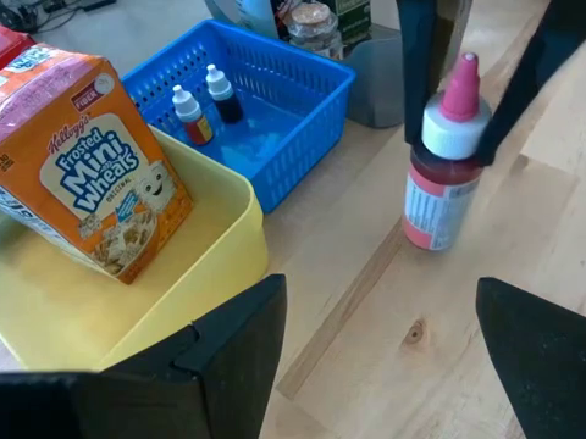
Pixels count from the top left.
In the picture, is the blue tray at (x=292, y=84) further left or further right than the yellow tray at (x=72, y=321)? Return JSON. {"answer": "right"}
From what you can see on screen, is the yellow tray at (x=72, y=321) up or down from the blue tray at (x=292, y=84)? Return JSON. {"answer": "down"}
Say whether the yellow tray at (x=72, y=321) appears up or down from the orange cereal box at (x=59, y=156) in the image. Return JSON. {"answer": "down"}
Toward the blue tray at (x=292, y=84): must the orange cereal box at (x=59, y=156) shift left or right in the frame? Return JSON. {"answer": "right"}
